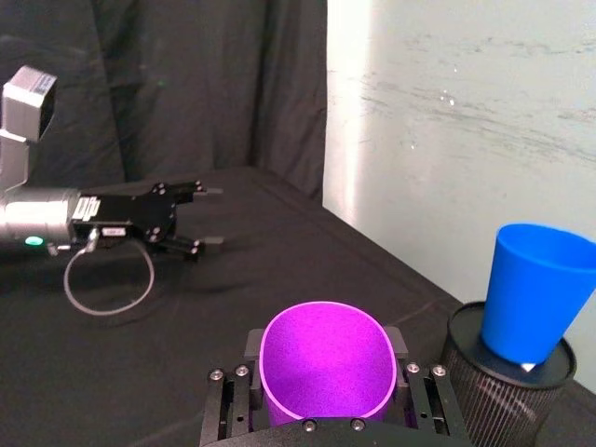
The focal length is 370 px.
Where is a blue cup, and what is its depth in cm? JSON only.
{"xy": [543, 274], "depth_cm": 21.2}
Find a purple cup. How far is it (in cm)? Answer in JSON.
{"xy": [328, 365], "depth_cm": 16.7}
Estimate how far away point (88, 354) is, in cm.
36.4
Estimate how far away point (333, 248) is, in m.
0.572
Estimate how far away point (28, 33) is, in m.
0.605
